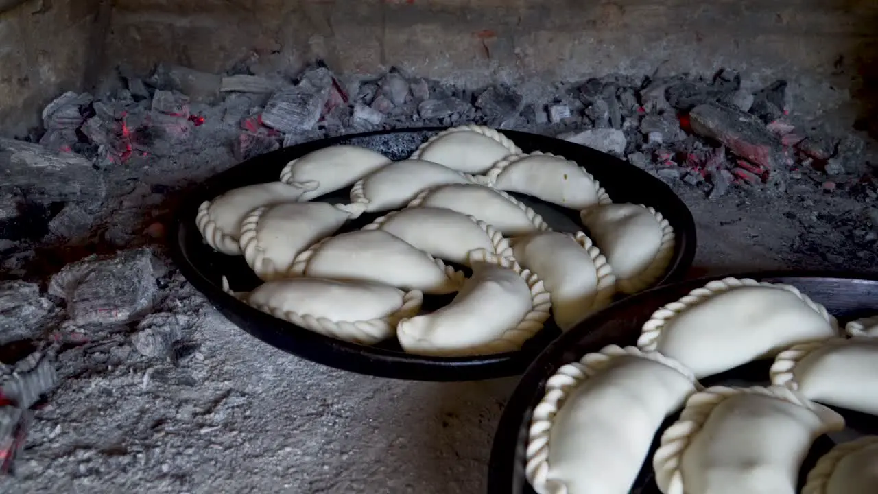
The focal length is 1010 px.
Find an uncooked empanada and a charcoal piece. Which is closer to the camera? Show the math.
Uncooked empanada: at (335, 306), depth ≈ 63.9 cm
Charcoal piece: at (107, 287), depth ≈ 70.7 cm
Compare the depths: 63.9 < 70.7
Closer: uncooked empanada
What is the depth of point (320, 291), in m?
0.645
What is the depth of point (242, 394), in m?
0.647
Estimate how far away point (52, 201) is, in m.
0.891
